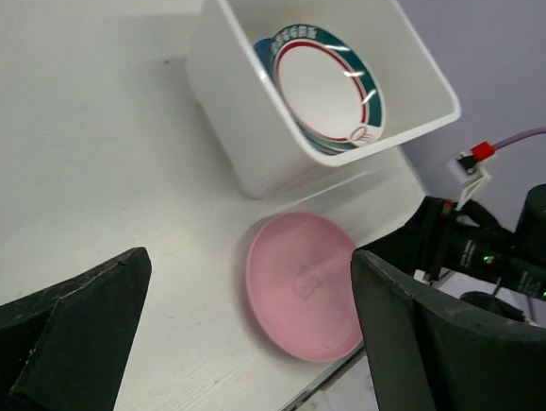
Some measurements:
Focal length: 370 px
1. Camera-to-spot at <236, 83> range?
The spot at <236, 83> sits about 16.5 in away.
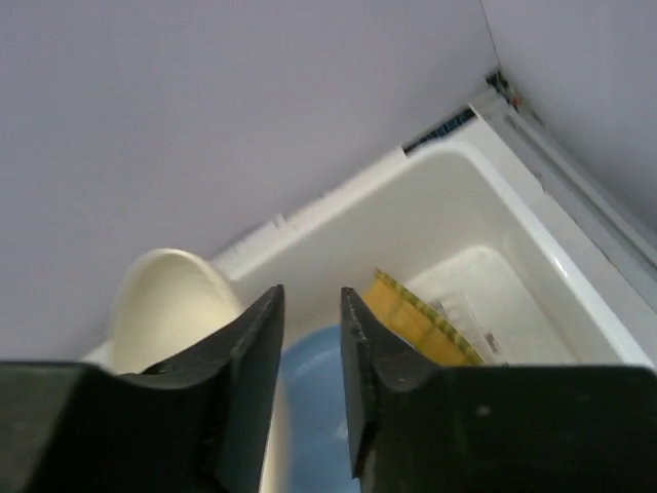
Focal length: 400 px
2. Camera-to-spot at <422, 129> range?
The spot at <422, 129> sits about 24.6 in away.
